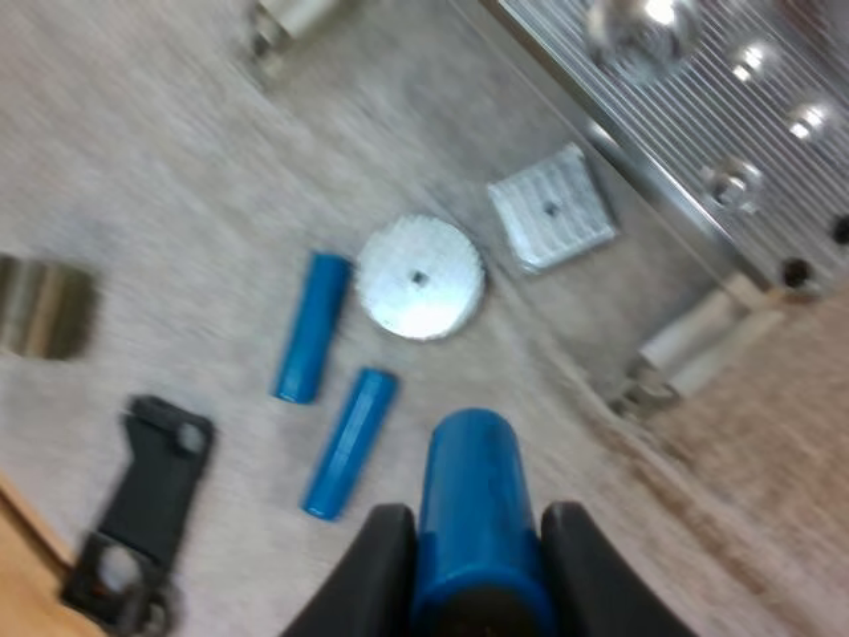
Question: Tell me how far into the scene the round metal disc @ (419, 272) sits, measured from the camera. Answer in a sentence.
Answer: The round metal disc @ (419, 272) sits 31.5 cm from the camera.

Question: Tell me how far into the scene the blue cylinder @ (299, 378) sits, measured from the camera. Answer in a sentence.
Answer: The blue cylinder @ (299, 378) sits 33.1 cm from the camera.

Question: Length of the blue cylinder @ (299, 378) (longest side)? Answer in a sentence.
Answer: In the real world, the longest dimension of the blue cylinder @ (299, 378) is about 6.2 cm.

Question: The blue cylinder @ (299, 378) — how wide is it in reality? Answer in a sentence.
Answer: The real width of the blue cylinder @ (299, 378) is roughly 1.6 cm.

